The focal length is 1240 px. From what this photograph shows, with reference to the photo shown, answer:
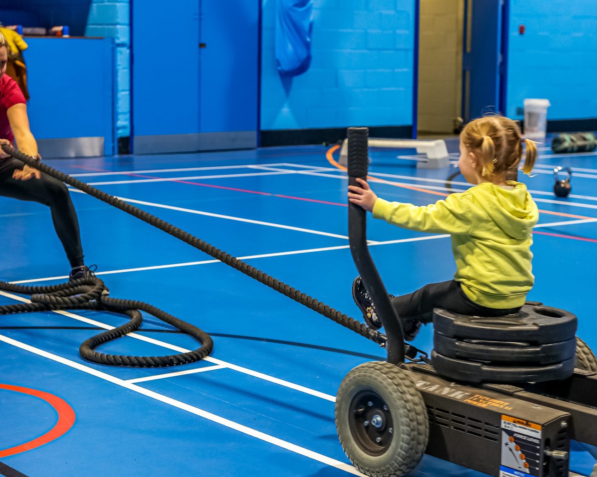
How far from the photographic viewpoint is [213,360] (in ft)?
18.5

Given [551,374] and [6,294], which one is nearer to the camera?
[551,374]

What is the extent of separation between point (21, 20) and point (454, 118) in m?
8.70

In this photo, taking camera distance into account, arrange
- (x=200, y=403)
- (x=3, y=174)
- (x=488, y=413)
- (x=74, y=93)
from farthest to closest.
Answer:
(x=74, y=93) → (x=3, y=174) → (x=200, y=403) → (x=488, y=413)

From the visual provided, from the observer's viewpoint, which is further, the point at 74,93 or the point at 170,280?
the point at 74,93

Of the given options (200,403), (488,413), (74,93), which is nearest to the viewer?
(488,413)

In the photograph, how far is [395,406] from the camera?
3935 mm

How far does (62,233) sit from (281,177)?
7.21 metres

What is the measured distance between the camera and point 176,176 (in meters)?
14.0

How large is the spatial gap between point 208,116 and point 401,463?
13.6m

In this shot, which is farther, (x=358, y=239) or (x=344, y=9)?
(x=344, y=9)

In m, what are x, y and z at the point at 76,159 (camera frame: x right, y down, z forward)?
(-2.84, -1.01, 16.06)

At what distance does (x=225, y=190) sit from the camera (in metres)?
12.7

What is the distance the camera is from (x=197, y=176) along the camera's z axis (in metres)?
14.0

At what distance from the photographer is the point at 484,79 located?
68.9 feet

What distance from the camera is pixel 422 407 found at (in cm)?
392

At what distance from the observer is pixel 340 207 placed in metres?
11.5

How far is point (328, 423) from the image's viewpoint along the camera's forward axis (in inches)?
185

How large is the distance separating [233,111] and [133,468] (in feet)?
44.4

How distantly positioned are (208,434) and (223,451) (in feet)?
0.66

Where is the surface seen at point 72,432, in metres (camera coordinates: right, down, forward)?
(-0.83, 0.71, 4.58)

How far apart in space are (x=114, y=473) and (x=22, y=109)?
329 cm

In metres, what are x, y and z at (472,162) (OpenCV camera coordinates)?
(0.58, -0.25, 4.09)
